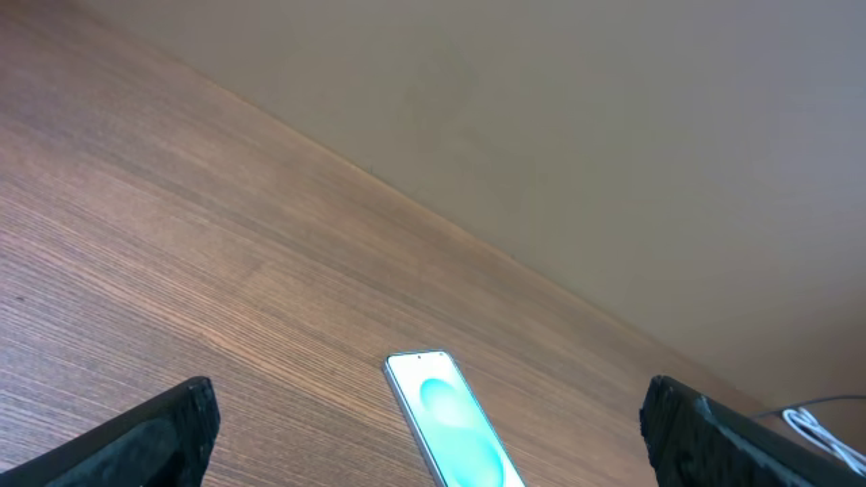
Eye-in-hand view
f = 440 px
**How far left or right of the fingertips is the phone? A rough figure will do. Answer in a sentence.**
Seen from the wrist camera, the phone is offset from the fingertips by 2 centimetres right.

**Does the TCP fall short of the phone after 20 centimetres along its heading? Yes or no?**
no

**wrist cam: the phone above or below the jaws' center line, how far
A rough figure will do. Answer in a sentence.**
In the wrist view, the vertical jog that puts the tool tip in line with the phone is 20 centimetres down.

